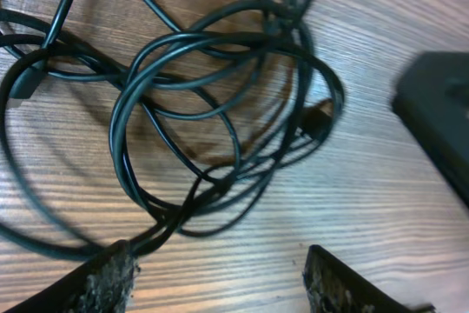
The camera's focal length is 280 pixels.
If the only one of the blurred dark block at (x=458, y=113) and the small dark plug at (x=319, y=119) left unmoved is the one nearest the lens, is the small dark plug at (x=319, y=119) left unmoved?
=> no
If you push the blurred dark block at (x=458, y=113) sideways from its left side, as seen from the camera, does it move away from the gripper or toward the gripper?
=> away from the gripper
If I add a logo on one half, which half makes it overlap the small dark plug at (x=319, y=119), right or left?
=> right
Which wording, closer to or farther from, turns 'the blurred dark block at (x=458, y=113) is ___ the lens than the small dark plug at (x=319, y=119)' into an incorrect statement?
=> farther from
